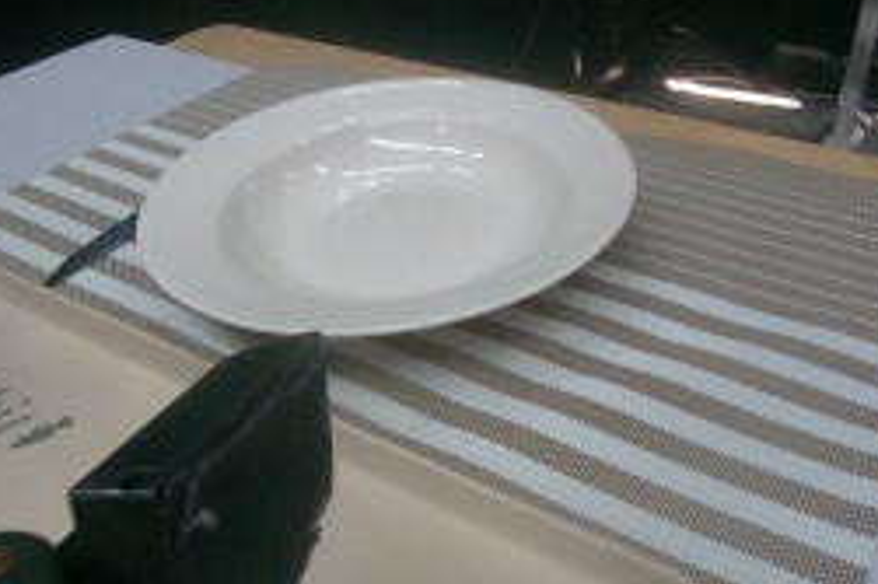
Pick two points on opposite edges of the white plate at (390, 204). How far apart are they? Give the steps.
Physical size ~ 20.5 cm
Edges: (142, 242), (630, 172)
Apparent size = sqrt((630 - 142)**2 + (242 - 172)**2) = 493 px
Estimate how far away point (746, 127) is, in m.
1.80
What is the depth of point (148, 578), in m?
0.06
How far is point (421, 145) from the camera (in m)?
0.40
